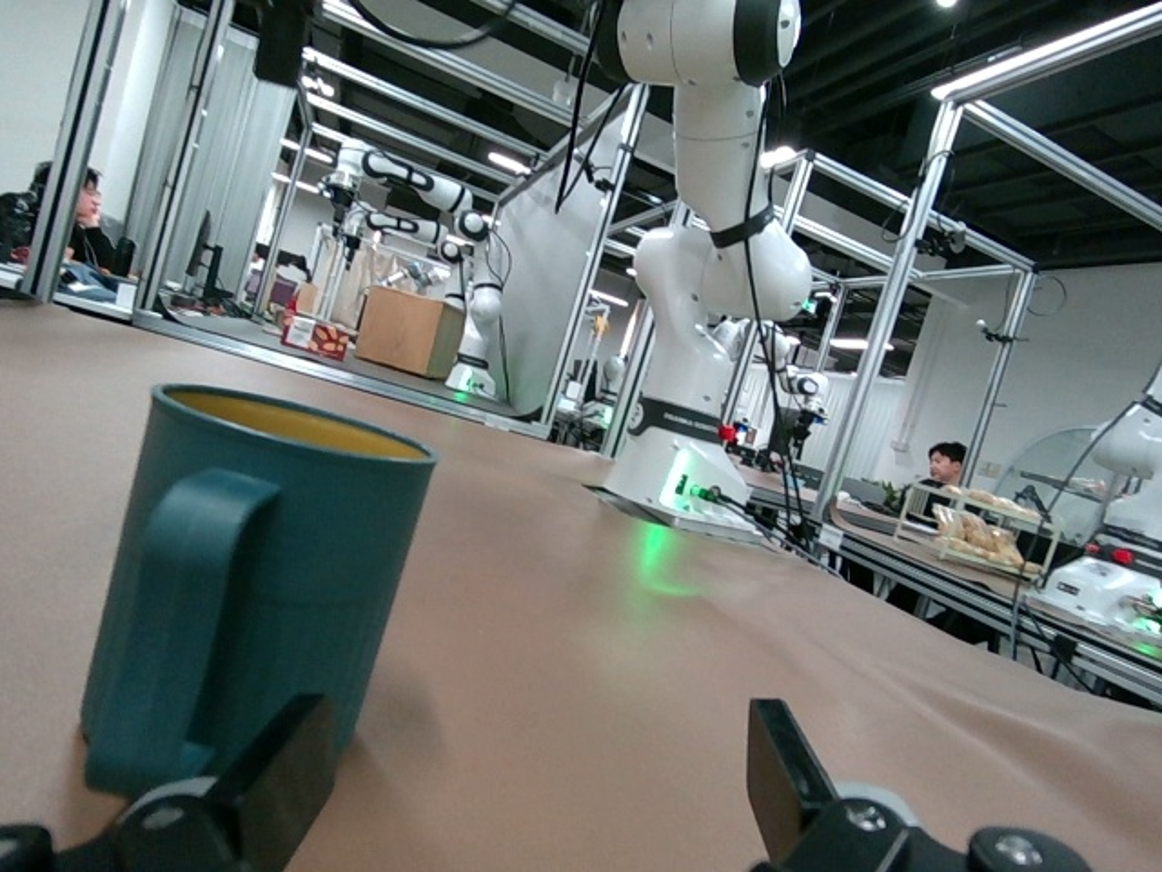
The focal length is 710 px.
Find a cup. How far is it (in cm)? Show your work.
Position in the image: (273, 516)
Edges: (112, 577), (380, 638)
Apparent size = √((380 - 112)² + (638 - 577)²) = 275 px
Physical size ≈ 7.5 cm
Depth = focal length · physical size / apparent size = 710 · 7.5 / 275 = 19.4 cm
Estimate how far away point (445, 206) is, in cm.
257.6
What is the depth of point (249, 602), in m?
0.184
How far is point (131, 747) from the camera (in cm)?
16.2
